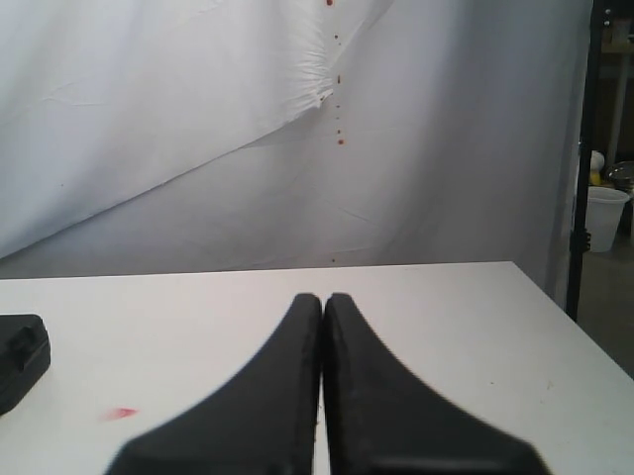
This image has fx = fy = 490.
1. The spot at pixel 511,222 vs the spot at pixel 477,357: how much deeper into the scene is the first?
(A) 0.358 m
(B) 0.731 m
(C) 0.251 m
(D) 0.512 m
(D) 0.512 m
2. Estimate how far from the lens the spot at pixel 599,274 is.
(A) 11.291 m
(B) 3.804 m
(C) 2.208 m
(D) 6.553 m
(C) 2.208 m
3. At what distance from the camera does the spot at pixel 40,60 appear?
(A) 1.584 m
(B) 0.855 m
(B) 0.855 m
